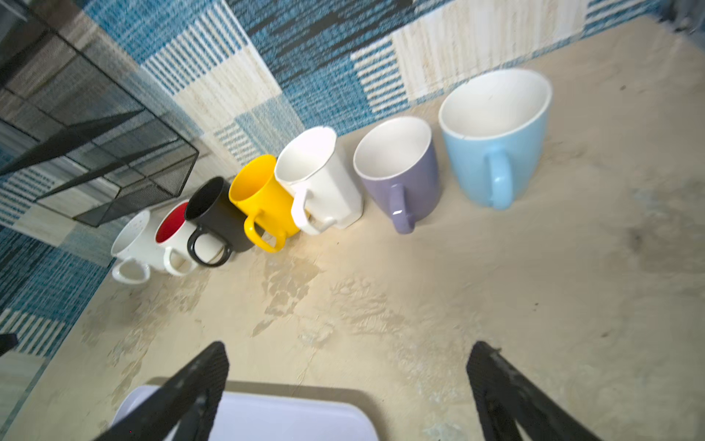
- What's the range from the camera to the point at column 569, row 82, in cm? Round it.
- 31 cm
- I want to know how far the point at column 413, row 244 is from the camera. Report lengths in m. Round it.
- 0.29 m
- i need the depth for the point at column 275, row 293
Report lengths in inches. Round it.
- 13 in
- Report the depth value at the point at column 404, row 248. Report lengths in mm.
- 291 mm
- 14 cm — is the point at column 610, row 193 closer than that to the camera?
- No
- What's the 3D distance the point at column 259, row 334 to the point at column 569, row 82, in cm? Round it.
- 49 cm
